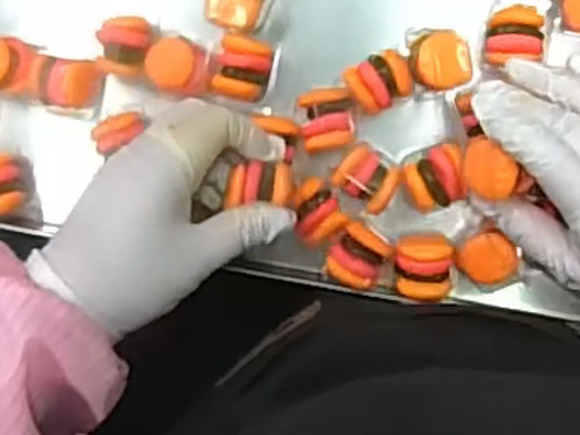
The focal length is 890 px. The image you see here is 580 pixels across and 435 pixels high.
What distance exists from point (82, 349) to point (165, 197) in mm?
73

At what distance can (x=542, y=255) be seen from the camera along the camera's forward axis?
42.5 centimetres

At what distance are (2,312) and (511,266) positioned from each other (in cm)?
24.5

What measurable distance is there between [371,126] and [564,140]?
0.12 metres

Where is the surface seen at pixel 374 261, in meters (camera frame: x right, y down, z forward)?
(0.045, 0.021, 0.468)

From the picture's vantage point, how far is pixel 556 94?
40.4 cm

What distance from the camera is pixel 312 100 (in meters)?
0.46

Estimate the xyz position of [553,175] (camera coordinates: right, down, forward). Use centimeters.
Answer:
(11.5, -1.9, 38.4)

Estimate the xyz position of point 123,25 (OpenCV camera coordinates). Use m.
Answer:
(-0.088, -0.103, 0.463)

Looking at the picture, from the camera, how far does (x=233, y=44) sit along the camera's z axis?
0.46 metres

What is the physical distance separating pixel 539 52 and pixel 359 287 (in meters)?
0.15

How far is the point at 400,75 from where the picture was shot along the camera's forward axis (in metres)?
0.45

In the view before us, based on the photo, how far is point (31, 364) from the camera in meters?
0.37

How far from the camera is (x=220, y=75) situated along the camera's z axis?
46.4 cm

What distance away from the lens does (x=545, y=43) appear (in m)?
0.45

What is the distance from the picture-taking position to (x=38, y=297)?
364mm

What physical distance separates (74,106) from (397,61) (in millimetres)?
175

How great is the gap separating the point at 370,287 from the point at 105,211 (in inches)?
5.75
